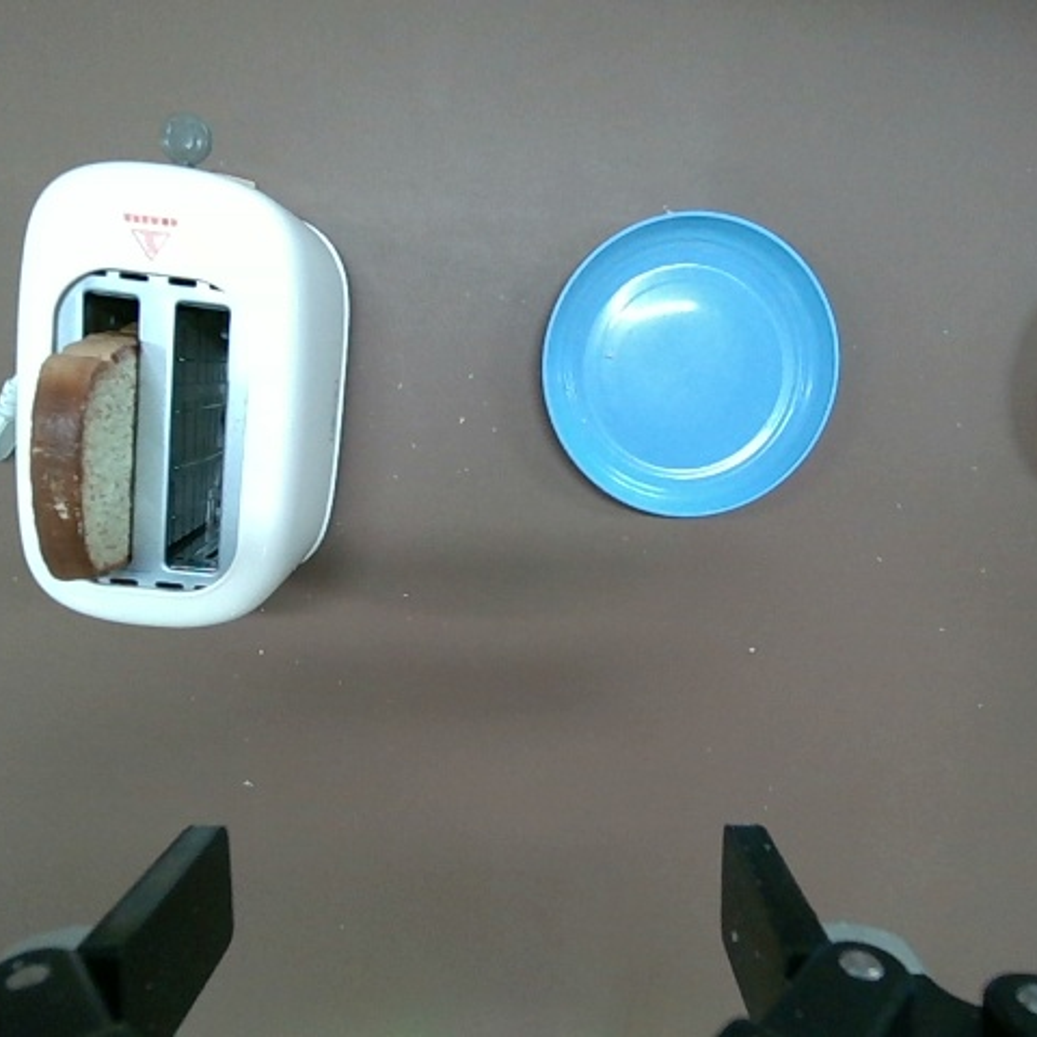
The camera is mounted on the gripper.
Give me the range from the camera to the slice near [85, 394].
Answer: about 33.7 centimetres
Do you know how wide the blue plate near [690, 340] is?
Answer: about 19.7 centimetres
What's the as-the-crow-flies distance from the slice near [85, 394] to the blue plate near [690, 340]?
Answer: about 37.5 centimetres
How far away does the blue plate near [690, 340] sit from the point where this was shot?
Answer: about 56.6 centimetres
